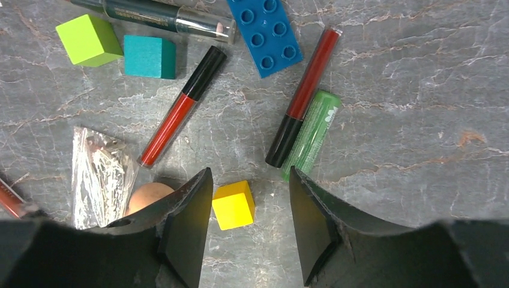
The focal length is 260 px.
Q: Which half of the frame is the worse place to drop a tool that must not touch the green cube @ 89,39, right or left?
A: left
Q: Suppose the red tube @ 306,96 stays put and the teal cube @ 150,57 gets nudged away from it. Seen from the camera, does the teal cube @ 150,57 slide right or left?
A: left
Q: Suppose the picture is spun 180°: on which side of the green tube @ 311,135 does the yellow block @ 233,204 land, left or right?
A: right
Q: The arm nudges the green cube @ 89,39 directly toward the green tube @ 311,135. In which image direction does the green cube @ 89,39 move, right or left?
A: right
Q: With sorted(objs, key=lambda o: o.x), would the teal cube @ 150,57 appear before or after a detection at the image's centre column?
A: before
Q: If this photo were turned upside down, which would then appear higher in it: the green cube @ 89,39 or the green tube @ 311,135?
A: the green tube
